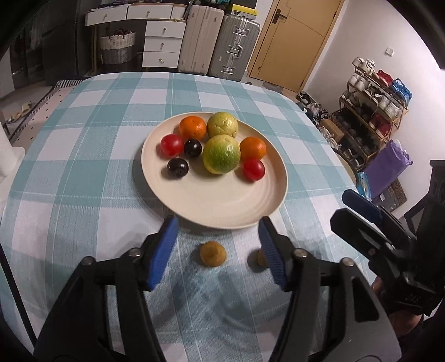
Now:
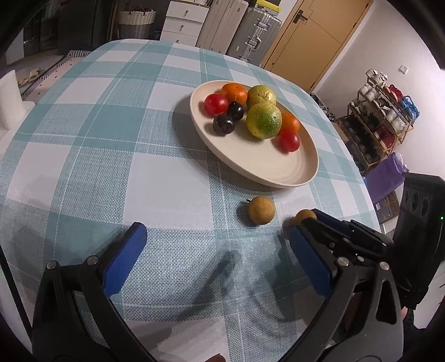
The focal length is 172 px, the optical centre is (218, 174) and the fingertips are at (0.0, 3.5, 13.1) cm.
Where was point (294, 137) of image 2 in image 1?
[257, 164]
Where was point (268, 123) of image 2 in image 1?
[221, 160]
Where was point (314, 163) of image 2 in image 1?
[282, 188]
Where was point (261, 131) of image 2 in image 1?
[215, 169]
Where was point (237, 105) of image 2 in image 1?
[192, 142]
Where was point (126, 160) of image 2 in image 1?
[95, 216]
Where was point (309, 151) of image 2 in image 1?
[279, 173]
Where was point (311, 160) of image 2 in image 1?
[281, 185]
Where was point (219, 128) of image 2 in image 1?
[172, 172]
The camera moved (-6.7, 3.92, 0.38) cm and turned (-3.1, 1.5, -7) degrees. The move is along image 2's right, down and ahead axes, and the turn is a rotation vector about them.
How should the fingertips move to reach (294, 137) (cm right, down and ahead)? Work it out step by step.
In image 1: (257, 164)
Lens distortion: too large to triangulate
Estimated depth ~ 25.3 cm
Right of the camera ~ 12.3 cm
Down from the camera ~ -6.1 cm
From the fingertips = (right, down, depth) - fingertips = (12.3, -6.1, 25.3) - (0.0, 3.5, 13.1) = (12.3, -9.6, 12.2) cm
Between the fingers? no
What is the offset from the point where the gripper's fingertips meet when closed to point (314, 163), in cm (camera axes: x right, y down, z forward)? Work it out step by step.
In image 1: (282, 188)
Lens distortion: too large to triangulate
Estimated depth ~ 24.6 cm
Right of the camera ~ 15.6 cm
Down from the camera ~ -1.8 cm
From the fingertips = (right, down, depth) - fingertips = (15.6, -1.8, 24.6) - (0.0, 3.5, 13.1) = (15.6, -5.3, 11.5) cm
Between the fingers? no
